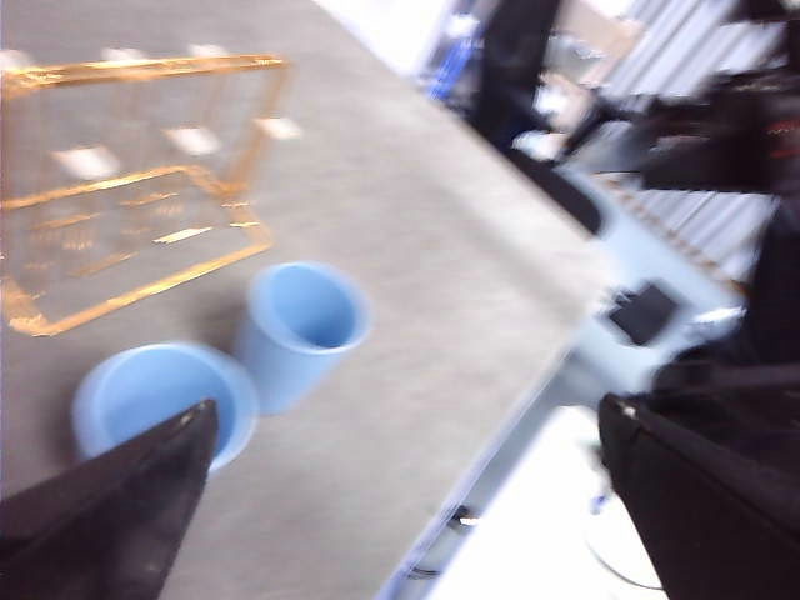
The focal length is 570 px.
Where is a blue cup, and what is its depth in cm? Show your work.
Pixel: (306, 319)
Opposite edges: (246, 368), (342, 276)
Apparent span = √((342 - 246)² + (368 - 276)²) = 133 px
True span ≈ 10.1 cm
Depth = focal length · true span / apparent span = 570 · 10.1 / 133 = 43.3 cm
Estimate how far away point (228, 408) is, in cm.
33.1
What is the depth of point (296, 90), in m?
0.810
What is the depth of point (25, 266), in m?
0.437
